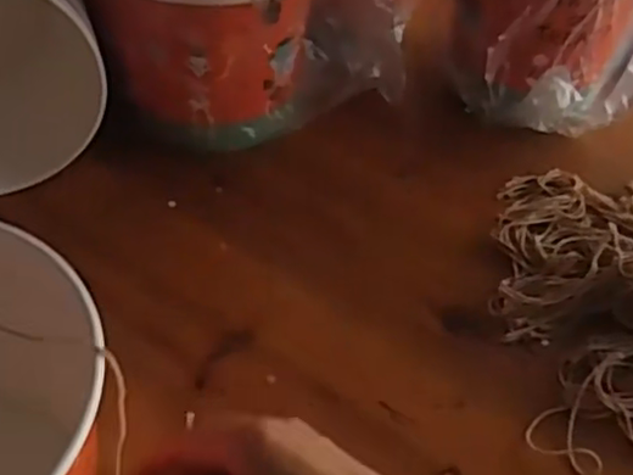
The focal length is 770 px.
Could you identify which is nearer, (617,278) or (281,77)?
(617,278)

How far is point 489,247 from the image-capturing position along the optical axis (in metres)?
0.521

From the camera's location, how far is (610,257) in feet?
1.608

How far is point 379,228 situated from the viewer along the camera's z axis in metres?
0.535

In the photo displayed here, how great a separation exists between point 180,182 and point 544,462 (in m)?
0.312

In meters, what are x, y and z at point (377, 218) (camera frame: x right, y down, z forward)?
(0.044, -0.013, 0.542)

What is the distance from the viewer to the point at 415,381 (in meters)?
0.453

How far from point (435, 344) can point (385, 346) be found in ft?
0.103

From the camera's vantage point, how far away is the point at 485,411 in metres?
0.441

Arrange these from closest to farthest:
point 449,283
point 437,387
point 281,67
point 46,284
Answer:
point 46,284
point 437,387
point 449,283
point 281,67

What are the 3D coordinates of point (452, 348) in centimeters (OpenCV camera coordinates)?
(8.4, 6.9, 47.0)

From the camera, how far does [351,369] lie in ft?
1.498

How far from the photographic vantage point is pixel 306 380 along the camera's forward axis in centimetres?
45.1

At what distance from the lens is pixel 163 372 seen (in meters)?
0.441

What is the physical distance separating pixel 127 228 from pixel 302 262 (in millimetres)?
115

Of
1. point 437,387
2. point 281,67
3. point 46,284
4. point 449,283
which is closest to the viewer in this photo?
point 46,284

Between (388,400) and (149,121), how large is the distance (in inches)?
11.30

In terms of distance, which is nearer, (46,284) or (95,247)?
(46,284)

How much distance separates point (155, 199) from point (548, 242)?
272mm

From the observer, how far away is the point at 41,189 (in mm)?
531

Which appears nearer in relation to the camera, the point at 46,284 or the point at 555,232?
the point at 46,284

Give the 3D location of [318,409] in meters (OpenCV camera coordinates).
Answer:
(0.001, 0.098, 0.438)
